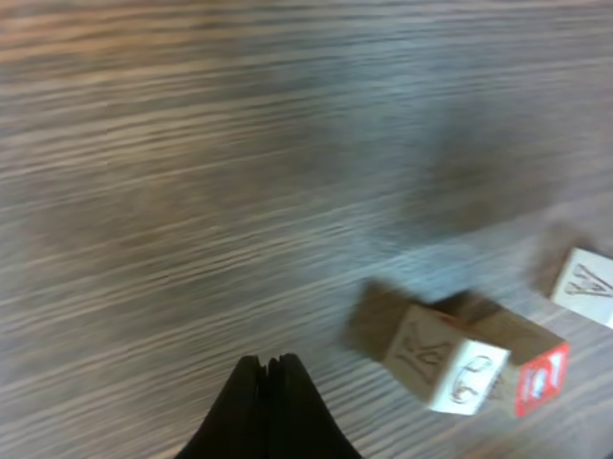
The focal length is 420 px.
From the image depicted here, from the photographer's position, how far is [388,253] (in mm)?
159

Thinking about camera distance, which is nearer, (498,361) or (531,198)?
(498,361)

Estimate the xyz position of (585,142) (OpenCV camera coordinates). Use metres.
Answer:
(0.126, -0.040, 0.198)

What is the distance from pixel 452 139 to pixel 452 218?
3.2cm

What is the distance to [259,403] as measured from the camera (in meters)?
0.075

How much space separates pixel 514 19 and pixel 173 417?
0.603 feet

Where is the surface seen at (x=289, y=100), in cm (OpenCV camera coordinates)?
(-0.5, -3.8, 12.1)

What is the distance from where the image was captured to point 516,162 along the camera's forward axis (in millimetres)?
179

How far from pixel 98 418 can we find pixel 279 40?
0.125 m

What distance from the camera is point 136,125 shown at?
0.337ft

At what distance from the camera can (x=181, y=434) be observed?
0.139 m

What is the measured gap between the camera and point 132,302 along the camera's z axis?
0.382ft

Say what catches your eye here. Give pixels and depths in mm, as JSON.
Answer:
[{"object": "cubes", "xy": [443, 357], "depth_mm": 154}]

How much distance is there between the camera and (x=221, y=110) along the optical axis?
11.2 centimetres

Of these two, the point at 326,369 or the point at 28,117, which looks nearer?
the point at 28,117

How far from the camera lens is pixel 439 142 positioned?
0.507 ft

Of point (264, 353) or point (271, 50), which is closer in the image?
point (271, 50)

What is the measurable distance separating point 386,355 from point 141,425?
9.9cm
